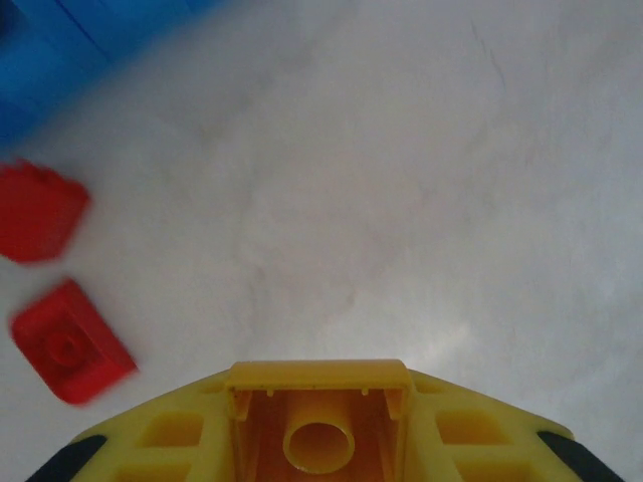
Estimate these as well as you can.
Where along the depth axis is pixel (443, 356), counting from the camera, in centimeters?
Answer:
23.7
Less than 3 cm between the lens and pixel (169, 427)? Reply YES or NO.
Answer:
NO
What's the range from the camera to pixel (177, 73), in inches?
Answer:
8.5
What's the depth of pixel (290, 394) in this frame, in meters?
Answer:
0.085
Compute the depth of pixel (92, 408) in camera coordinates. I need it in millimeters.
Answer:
218
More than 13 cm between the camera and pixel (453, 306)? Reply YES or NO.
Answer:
YES
